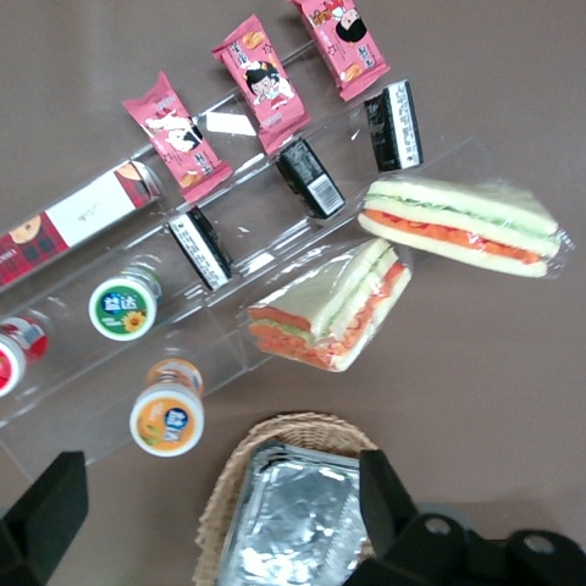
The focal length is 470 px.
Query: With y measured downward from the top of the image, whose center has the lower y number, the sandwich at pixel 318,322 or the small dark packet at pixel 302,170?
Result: the small dark packet
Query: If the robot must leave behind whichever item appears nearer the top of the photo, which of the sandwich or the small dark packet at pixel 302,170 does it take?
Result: the sandwich
